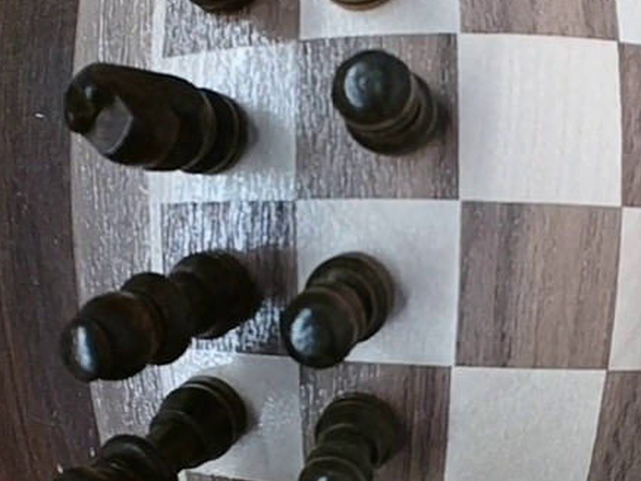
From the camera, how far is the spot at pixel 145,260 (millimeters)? Approximately 102 millimeters.
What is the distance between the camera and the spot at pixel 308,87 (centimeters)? Approximately 9 centimeters.
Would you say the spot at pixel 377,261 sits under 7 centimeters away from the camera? No.
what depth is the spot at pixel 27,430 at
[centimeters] Approximately 15 centimeters.
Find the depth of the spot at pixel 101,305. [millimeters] Approximately 63 millimeters.
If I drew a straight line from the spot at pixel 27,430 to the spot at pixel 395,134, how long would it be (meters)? Approximately 0.17 meters.
